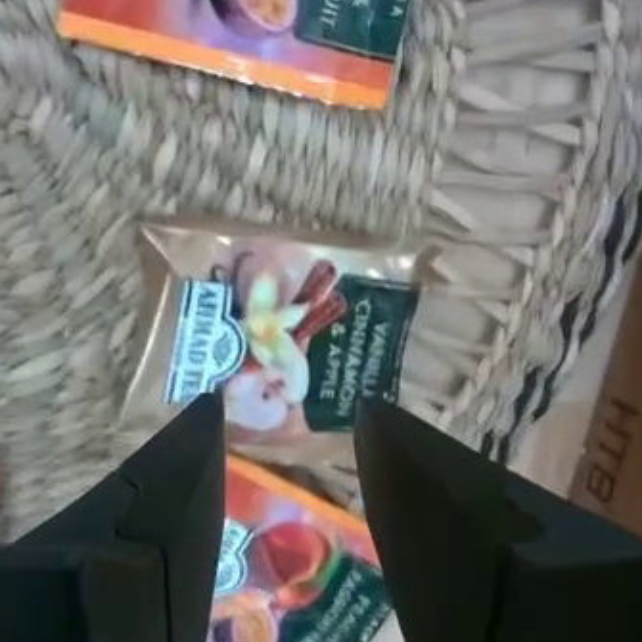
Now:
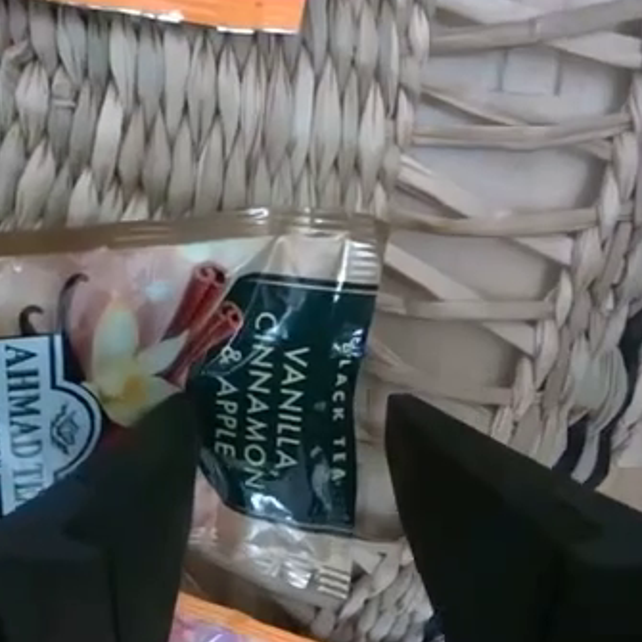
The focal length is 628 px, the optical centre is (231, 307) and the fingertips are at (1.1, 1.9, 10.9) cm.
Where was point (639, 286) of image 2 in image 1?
[573, 284]
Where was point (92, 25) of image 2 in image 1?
[254, 95]
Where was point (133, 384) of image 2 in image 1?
[269, 330]
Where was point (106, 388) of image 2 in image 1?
[253, 327]
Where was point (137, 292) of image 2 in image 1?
[280, 269]
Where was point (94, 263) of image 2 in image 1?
[258, 245]
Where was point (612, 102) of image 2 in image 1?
[561, 165]
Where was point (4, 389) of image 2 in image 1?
[194, 313]
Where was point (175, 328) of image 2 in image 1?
[299, 298]
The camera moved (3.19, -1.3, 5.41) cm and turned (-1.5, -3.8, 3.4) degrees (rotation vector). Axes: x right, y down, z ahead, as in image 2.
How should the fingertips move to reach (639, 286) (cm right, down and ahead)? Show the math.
Same point in image 1: (573, 284)
Lens distortion: small
Without the rotation = (573, 284) rotated by (1.5, 3.8, -3.4) degrees = (627, 244)
Disparity in y = 244 - 286 = -42 px
Pixels from centre = 244 - 307 = -63 px
Depth = (focal length * move down - pixels from centre * move ahead) / disparity = (628 * (-1.3) - (-63) * 5.41) / (-42) = (-816.4 - (-340.83)) / (-42) = -475.57 / (-42) = 11.3 cm
Right of the camera = (x - centre x) * depth / focal length = (639 - 231) * 11.3 / 628 = 7.3 cm
Down from the camera = (y - centre y) * depth / focal length = (286 - 307) * 11.3 / 628 = -0.4 cm
Offset = (right, down, depth) - fingertips = (7.3, -0.4, 11.3) - (1.1, 1.9, 10.9) = (6.2, -2.3, 0.4) cm
Is that point where the fingertips would close? no
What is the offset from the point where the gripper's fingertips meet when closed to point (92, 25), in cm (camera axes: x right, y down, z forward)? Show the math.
Same point in image 1: (254, 95)
Lens distortion: small
Without the rotation = (254, 95) rotated by (1.5, 3.8, -3.4) degrees = (283, 73)
Disparity in x = 283 - 92 = 191 px
Pixels from centre = 283 - 231 = 52 px
Depth = (focal length * move right - pixels from centre * move ahead) / disparity = (628 * 3.19 - 52 * 5.41) / 191 = (2003.32 - 281.32) / 191 = 1722 / 191 = 9.0 cm
Right of the camera = (x - centre x) * depth / focal length = (92 - 231) * 9.0 / 628 = -2.0 cm
Down from the camera = (y - centre y) * depth / focal length = (25 - 307) * 9.0 / 628 = -4.0 cm
Offset = (right, down, depth) - fingertips = (-2.0, -4.0, 9.0) - (1.1, 1.9, 10.9) = (-3.1, -5.9, -1.9) cm
Is that point where the fingertips would close? no
